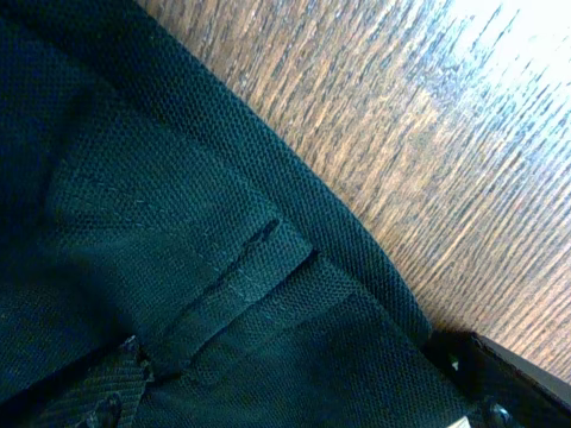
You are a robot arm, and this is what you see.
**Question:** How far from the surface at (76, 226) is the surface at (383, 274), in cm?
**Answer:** 6.3 cm

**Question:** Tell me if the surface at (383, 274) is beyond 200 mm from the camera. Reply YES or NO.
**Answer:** NO

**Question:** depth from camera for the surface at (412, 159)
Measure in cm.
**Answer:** 7.2 cm

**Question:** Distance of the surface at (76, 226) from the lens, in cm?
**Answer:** 7.7 cm

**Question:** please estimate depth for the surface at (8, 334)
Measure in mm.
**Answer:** 95 mm

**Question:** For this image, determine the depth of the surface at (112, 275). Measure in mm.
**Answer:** 85 mm

